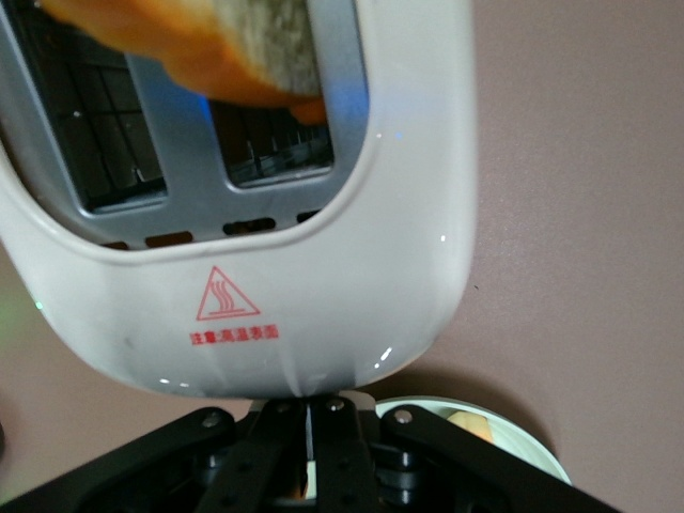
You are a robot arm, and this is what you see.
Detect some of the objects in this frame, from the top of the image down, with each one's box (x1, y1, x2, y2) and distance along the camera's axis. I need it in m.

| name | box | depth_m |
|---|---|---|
| white toaster | [0, 0, 477, 398] | 0.104 |
| orange bread | [42, 0, 325, 124] | 0.085 |
| white plate | [376, 397, 571, 484] | 0.278 |
| yellow food piece | [448, 411, 494, 444] | 0.278 |

